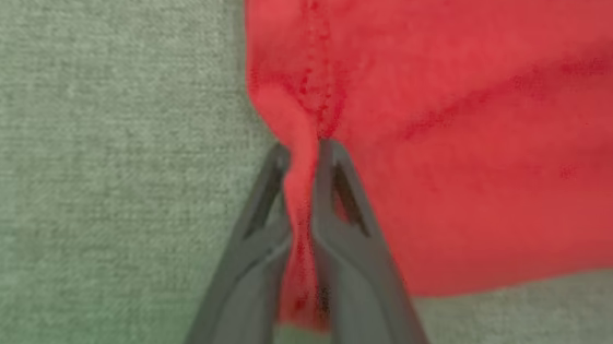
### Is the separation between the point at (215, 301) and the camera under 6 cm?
no

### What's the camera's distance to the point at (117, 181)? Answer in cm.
10.2 cm

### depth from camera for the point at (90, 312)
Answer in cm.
9.6 cm

